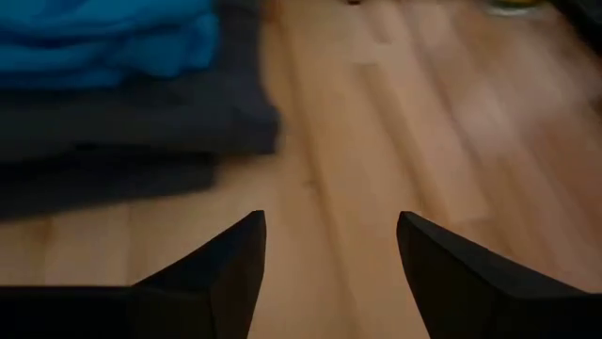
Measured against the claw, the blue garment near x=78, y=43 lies left.
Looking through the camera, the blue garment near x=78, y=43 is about 16 centimetres away.
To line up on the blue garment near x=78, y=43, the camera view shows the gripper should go up.
